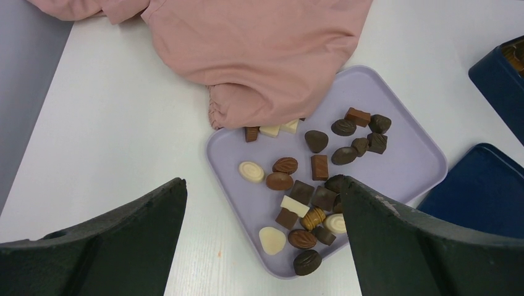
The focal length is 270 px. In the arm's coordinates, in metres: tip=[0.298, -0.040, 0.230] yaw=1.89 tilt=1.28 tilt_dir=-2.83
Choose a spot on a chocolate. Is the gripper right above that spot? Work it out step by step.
Chocolate: pixel (317, 139)
Spot straight below the gripper: (257, 227)
Offset right in the picture ≈ 0.083 m
Offset up in the picture ≈ 0.117 m
Picture right, in the arm's axes = (cos(yaw), sin(yaw)) = (cos(1.89), sin(1.89)) = (-0.314, 0.949)
Picture up, in the arm's axes = (-sin(yaw), cos(yaw)) = (-0.949, -0.314)
Move = offset right × picture right + offset up × picture up = 0.083 × (-0.314, 0.949) + 0.117 × (-0.949, -0.314) = (-0.137, 0.042) m
New position = tip + move = (0.298, -0.040) + (-0.137, 0.042) = (0.161, 0.002) m
Distance to move = √((-0.137)² + 0.042²) = 0.143 m
Lined up (within 0.02 m)? 0.143 ≥ 0.02, so no
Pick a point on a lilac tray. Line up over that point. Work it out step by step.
Lilac tray: pixel (401, 172)
Spot straight below the gripper: (257, 227)
Offset right in the picture ≈ 0.209 m
Offset up in the picture ≈ 0.075 m
Picture right, in the arm's axes = (cos(yaw), sin(yaw)) = (cos(1.89), sin(1.89)) = (-0.314, 0.949)
Picture up, in the arm's axes = (-sin(yaw), cos(yaw)) = (-0.949, -0.314)
Move = offset right × picture right + offset up × picture up = 0.209 × (-0.314, 0.949) + 0.075 × (-0.949, -0.314) = (-0.137, 0.175) m
New position = tip + move = (0.298, -0.040) + (-0.137, 0.175) = (0.161, 0.135) m
Distance to move = √((-0.137)² + 0.175²) = 0.222 m
Lined up before moving (within 0.02 m)? 0.222 ≥ 0.02, so no
